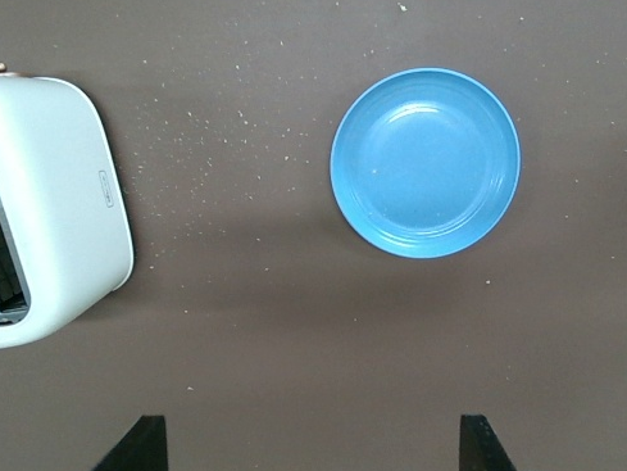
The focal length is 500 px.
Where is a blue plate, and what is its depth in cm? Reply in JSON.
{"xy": [426, 161], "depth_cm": 53.3}
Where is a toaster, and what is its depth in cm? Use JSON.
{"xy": [25, 177], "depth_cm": 38.2}
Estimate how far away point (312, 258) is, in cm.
56.5
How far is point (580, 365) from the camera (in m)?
0.60
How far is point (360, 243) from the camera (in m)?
0.56
